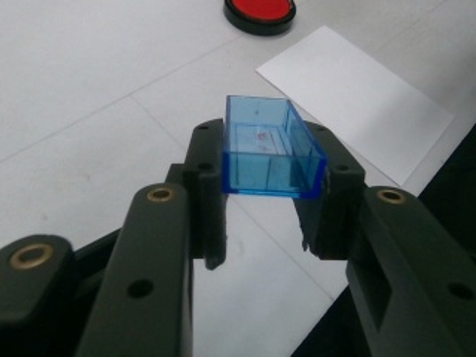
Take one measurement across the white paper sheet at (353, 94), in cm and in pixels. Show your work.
Physical size ≈ 14.7 cm
Opposite edges: (292, 47), (427, 151)
Apparent size = √((427 − 292)² + (151 − 47)²) = 170 px
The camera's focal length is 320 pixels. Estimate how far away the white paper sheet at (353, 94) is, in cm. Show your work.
Distance from the camera = focal length × physical size / apparent size = 320 × 14.7 / 170 = 27.7 cm
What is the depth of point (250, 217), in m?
0.21
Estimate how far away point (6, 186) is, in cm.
19.2
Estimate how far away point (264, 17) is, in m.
0.29
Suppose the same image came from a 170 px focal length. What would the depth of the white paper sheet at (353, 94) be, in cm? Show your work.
Distance from the camera = focal length × physical size / apparent size = 170 × 14.7 / 170 = 14.7 cm
